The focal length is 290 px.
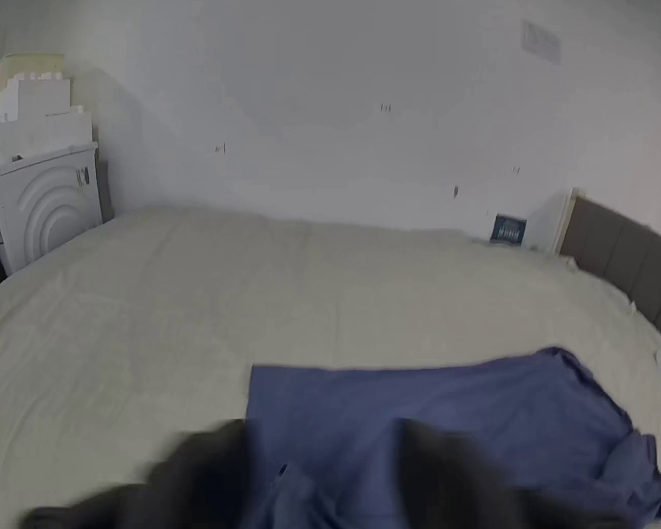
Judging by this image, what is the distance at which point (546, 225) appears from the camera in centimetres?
115.9

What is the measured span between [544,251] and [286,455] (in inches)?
56.26

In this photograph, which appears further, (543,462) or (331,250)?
(331,250)

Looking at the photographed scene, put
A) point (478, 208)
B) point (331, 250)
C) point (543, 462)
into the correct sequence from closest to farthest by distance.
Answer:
point (543, 462), point (331, 250), point (478, 208)

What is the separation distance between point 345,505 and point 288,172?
3.657 feet

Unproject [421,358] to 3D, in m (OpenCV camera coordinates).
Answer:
(0.149, 0.150, 0.441)

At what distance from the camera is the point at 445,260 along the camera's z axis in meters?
0.836

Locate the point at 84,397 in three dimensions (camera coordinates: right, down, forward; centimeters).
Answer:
(-34.5, 17.6, 27.7)

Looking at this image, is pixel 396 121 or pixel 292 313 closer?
pixel 292 313

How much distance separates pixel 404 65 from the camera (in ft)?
3.089

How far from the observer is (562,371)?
0.389m

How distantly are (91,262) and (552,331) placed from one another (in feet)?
3.870

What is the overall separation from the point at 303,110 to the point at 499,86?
81.5 centimetres

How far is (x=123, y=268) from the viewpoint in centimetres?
61.3

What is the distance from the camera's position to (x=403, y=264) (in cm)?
77.5

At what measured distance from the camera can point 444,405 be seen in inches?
13.67

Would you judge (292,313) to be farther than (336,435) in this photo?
Yes

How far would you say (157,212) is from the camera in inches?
41.71

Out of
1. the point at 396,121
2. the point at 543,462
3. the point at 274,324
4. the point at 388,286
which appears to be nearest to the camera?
the point at 543,462

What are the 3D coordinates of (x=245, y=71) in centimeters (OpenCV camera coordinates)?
(-32.7, -77.4, 96.5)

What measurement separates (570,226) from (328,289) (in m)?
1.208

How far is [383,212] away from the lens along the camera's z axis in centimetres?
118.1

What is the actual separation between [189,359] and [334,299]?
298 millimetres
